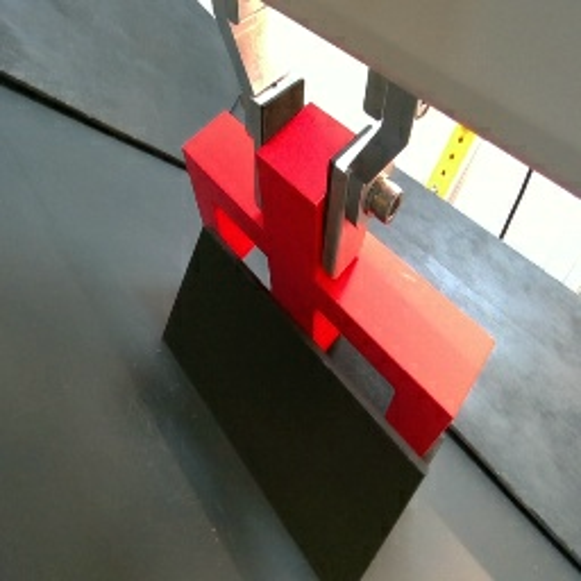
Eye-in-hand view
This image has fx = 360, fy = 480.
What's the depth to point (110, 400)? A rough figure will do.
Approximately 13 cm
quick q: point (196, 225) farther from cam than point (239, 414)?
Yes
What depth would a depth sensor at the camera report for point (119, 273)? A rough figure will do.
Approximately 20 cm
Say the depth of point (105, 144). A rough figure will do.
Approximately 36 cm
distance point (110, 400) and point (196, 225)
A rough figure will do.
Approximately 22 cm
